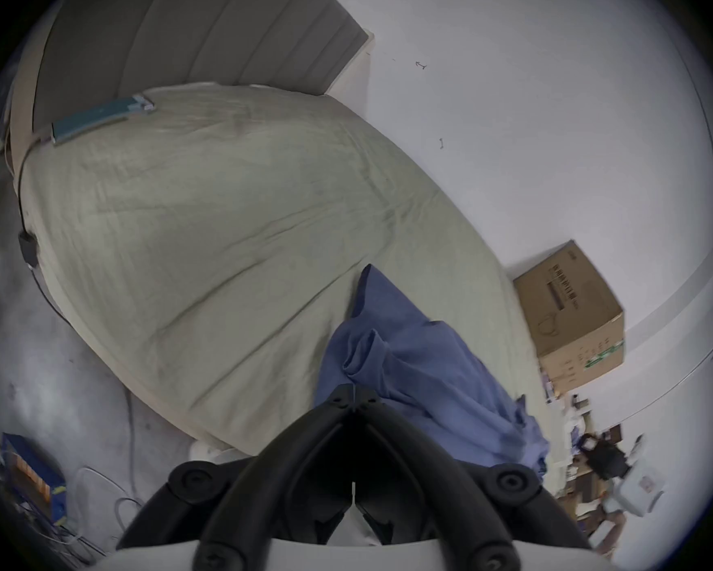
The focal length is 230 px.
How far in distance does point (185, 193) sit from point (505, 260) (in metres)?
1.473

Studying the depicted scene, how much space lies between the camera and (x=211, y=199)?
18.1 centimetres

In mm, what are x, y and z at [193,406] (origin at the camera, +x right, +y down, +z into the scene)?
(-97, 72, 103)

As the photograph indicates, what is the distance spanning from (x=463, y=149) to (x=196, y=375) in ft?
3.981

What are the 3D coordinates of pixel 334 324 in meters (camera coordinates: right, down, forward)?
(-0.020, 0.035, 0.204)

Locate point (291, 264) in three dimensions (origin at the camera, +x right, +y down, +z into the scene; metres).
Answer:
(-0.060, -0.020, 0.207)

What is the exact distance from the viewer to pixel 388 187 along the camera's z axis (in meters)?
0.502

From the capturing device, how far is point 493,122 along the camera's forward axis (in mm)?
765

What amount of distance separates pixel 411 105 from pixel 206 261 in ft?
3.656

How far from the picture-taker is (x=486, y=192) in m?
0.995

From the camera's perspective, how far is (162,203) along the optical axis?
14.4 centimetres

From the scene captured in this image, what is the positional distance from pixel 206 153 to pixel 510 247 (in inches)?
55.80

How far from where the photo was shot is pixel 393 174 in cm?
60.4

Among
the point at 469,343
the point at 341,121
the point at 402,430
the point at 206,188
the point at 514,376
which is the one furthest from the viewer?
the point at 341,121

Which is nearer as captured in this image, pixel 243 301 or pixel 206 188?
pixel 243 301

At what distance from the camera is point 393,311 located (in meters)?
0.251

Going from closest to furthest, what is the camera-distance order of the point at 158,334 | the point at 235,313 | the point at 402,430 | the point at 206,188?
1. the point at 402,430
2. the point at 158,334
3. the point at 235,313
4. the point at 206,188

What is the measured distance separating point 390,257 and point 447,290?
153 mm

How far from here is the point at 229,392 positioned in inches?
4.79

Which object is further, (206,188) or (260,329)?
(206,188)

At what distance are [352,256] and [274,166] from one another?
162 mm

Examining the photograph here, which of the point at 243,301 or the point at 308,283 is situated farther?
the point at 308,283

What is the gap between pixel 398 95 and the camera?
0.813 meters
